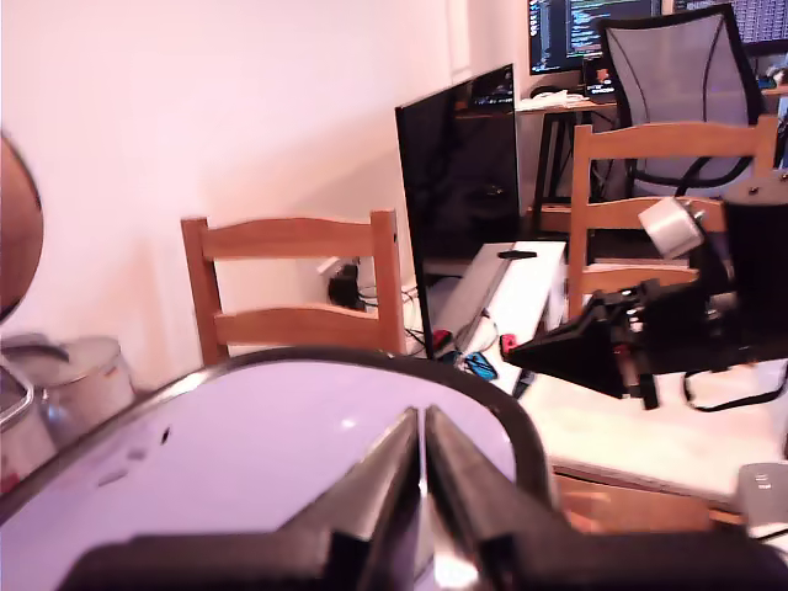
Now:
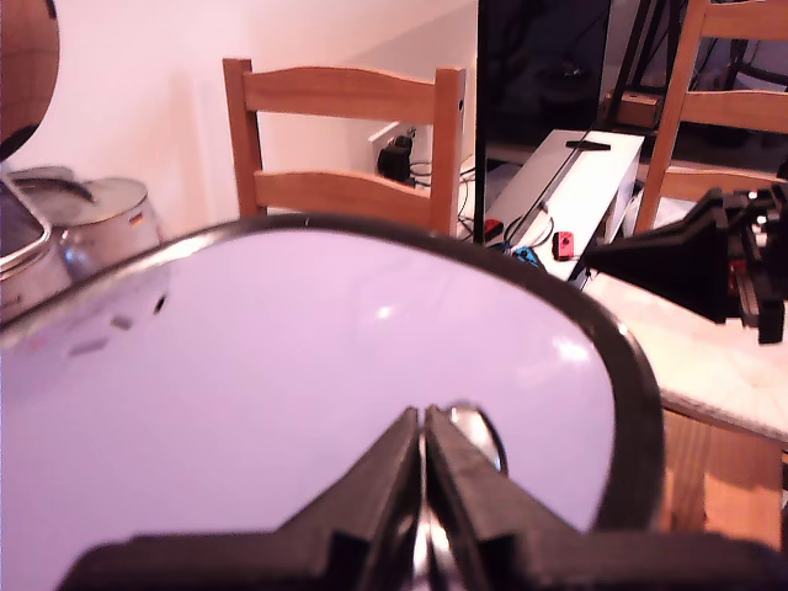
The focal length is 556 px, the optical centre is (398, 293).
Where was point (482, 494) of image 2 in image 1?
on the gripper
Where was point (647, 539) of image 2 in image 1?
on the gripper
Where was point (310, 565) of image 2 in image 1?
on the gripper
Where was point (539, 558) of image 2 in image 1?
on the gripper
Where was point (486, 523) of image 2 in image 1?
on the gripper
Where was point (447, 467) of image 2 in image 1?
on the gripper
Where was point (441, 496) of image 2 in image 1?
on the gripper
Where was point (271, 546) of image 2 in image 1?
on the gripper
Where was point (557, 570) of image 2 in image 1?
on the gripper
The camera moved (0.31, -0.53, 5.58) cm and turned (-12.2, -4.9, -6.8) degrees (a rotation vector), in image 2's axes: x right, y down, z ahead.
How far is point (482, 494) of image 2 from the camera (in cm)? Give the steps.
Match in image 1: it moves with the camera, so can't triangulate
Estimated depth ~ 8.8 cm
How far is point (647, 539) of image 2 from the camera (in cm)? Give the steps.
Match in image 1: it moves with the camera, so can't triangulate
Estimated depth ~ 5.5 cm
